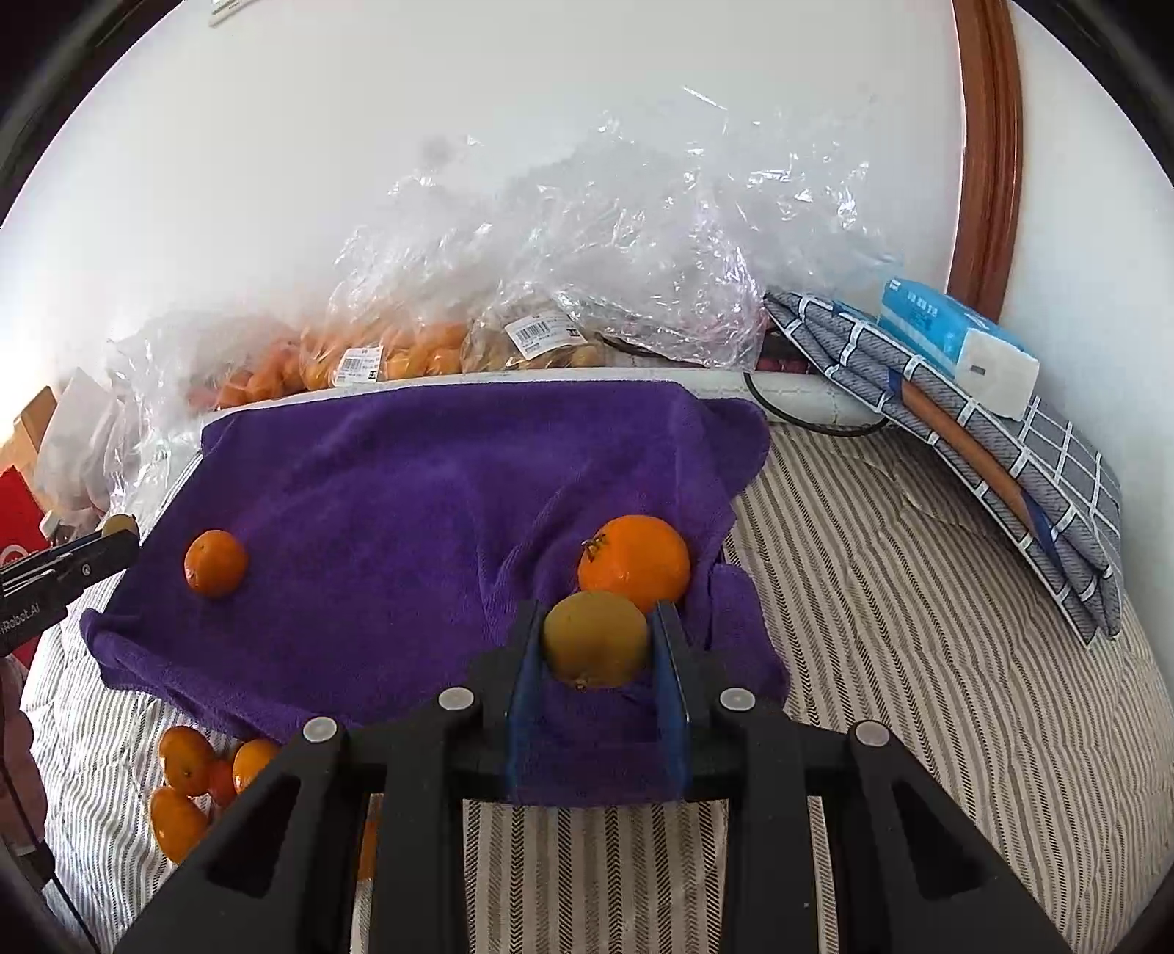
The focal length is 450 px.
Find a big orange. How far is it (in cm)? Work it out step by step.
Location: (638, 561)
Opposite edges: (587, 542), (689, 579)
Size in the image = √((689 - 587)² + (579 - 542)²) = 109 px
True size ≈ 4.0 cm
Depth = focal length × true size / size in the image = 450 × 4.0 / 109 = 16.5 cm
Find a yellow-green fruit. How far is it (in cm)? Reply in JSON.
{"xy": [595, 638], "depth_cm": 10.3}
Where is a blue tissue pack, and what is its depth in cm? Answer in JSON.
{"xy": [955, 341], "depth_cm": 22.6}
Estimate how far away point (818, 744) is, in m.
0.066
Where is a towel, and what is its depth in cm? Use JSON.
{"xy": [412, 498], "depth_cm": 23.4}
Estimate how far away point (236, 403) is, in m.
0.305
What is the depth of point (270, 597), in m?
0.188
